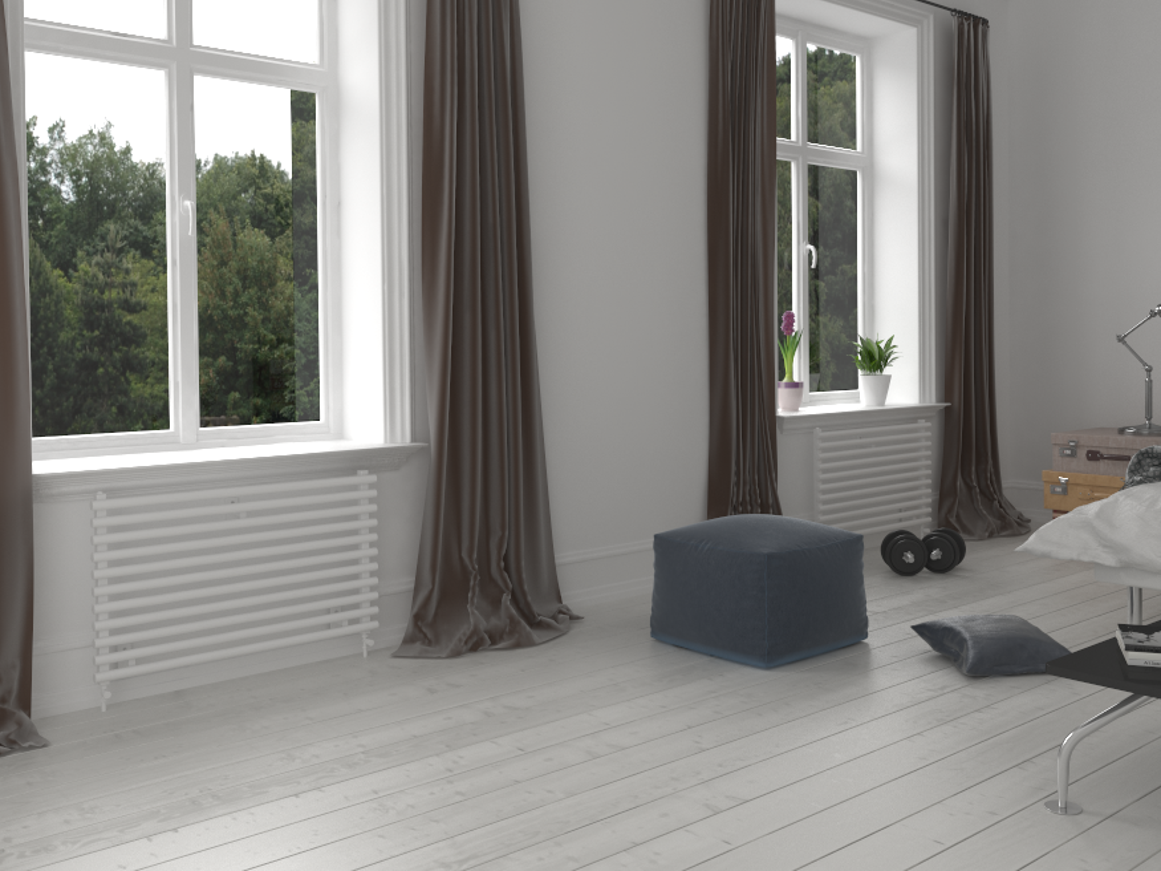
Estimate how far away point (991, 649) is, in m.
3.625
